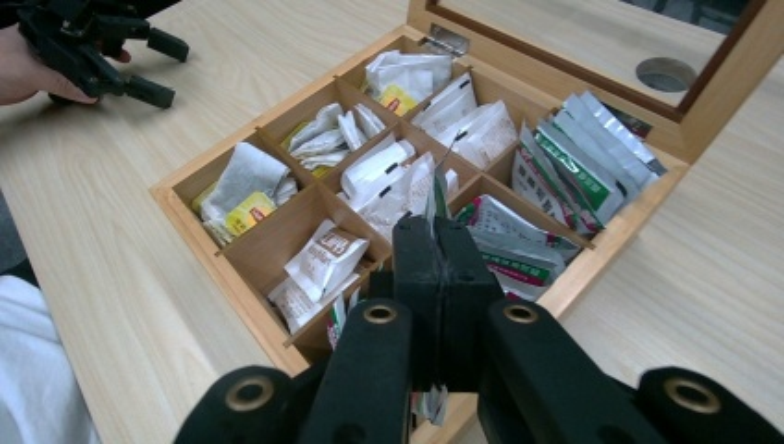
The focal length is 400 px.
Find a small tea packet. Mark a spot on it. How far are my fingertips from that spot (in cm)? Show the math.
Where the fingertips would meet: at (423, 245), depth ~ 11.2 cm
Small tea packet: at (324, 261), depth ~ 23.5 cm
Ahead = object depth - fingertip depth = 23.5 - 11.2 = 12.3 cm
Right of the fingertips ~ -4.8 cm
Down from the fingertips ~ 1.7 cm
Straight-line distance = sqrt(ahead**2 + right**2 + down**2) = sqrt(12.3**2 + (-4.8)**2 + 1.7**2) = 13.3 cm
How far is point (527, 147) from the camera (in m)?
0.23
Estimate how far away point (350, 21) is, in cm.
47.3
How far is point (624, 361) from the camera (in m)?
0.24
